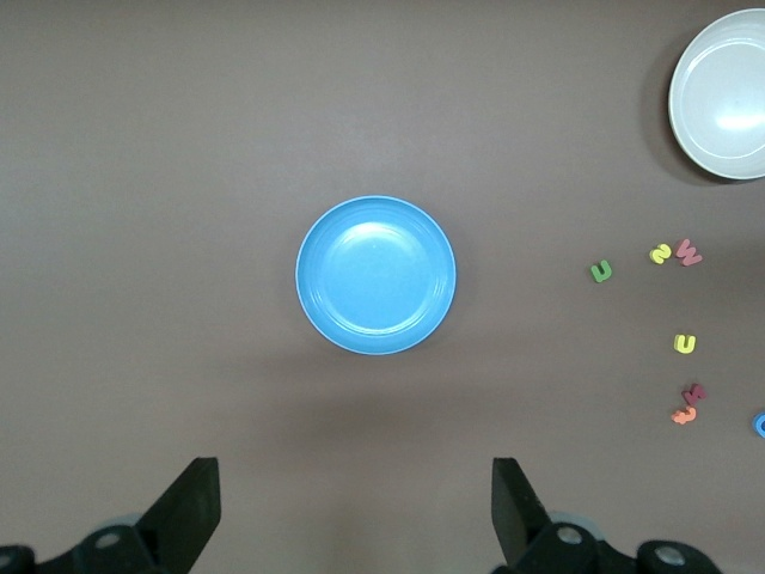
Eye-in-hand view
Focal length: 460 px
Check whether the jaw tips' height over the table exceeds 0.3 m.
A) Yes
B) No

A) Yes

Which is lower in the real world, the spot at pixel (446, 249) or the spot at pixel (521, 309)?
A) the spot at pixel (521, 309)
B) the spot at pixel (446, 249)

A) the spot at pixel (521, 309)

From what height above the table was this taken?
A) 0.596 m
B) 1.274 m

A) 0.596 m

